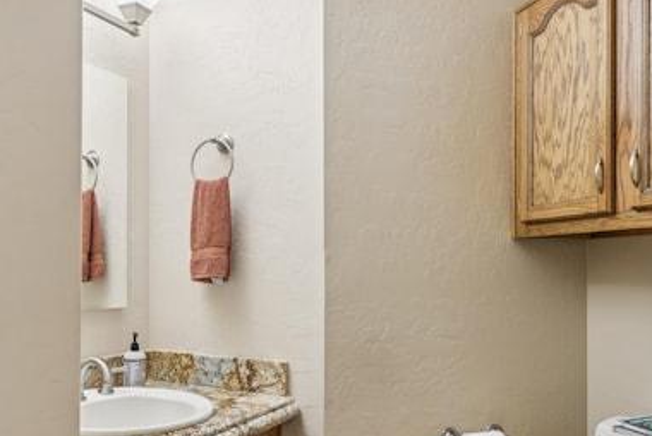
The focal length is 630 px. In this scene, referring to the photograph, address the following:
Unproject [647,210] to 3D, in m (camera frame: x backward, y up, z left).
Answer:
(-1.70, 0.02, -0.84)

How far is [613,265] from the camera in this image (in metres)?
2.15

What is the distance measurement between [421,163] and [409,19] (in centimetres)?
46

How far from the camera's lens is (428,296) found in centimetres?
200

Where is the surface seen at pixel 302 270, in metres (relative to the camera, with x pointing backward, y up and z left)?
(-1.89, -0.16, 0.07)

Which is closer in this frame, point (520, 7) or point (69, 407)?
point (69, 407)

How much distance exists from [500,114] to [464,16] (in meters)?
0.34

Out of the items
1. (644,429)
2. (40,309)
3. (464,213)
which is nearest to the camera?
(40,309)

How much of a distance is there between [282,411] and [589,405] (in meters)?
1.13

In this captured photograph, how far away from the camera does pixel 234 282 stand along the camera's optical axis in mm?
2010

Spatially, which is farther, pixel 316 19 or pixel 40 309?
pixel 316 19

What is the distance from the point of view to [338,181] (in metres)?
1.90

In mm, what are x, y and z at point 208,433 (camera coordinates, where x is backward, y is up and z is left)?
(-1436, -511, 280)

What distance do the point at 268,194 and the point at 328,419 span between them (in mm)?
715

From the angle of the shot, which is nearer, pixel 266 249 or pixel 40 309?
pixel 40 309

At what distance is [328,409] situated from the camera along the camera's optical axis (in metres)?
1.83

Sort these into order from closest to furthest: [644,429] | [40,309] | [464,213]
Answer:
1. [40,309]
2. [644,429]
3. [464,213]

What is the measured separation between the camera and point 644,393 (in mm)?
2018

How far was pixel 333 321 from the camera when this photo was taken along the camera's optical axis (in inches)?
72.9

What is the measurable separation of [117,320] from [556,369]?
1501 millimetres

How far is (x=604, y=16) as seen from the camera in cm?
184

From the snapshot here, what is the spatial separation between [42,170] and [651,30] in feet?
5.09

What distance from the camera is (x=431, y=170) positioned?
6.68 feet
